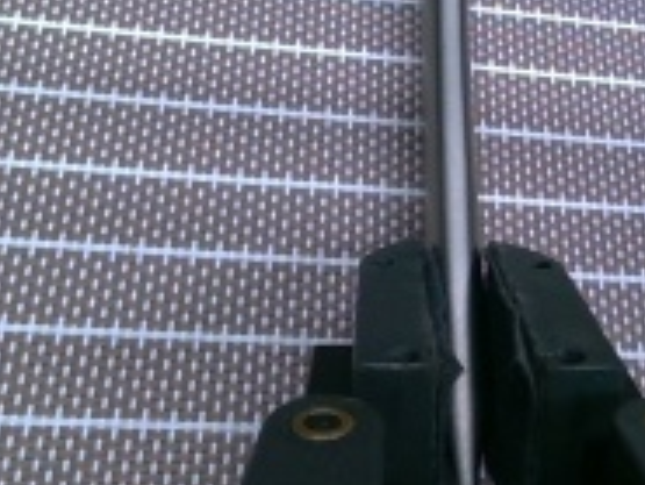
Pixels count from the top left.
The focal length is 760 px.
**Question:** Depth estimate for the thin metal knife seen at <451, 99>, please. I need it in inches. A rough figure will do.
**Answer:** 4 inches

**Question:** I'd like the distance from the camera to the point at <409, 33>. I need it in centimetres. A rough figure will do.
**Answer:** 13 centimetres

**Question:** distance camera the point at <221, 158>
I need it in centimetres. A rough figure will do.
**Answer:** 12 centimetres

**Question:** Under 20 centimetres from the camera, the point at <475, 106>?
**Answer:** yes

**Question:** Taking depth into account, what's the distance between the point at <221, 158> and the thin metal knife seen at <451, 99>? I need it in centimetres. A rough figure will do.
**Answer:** 4 centimetres

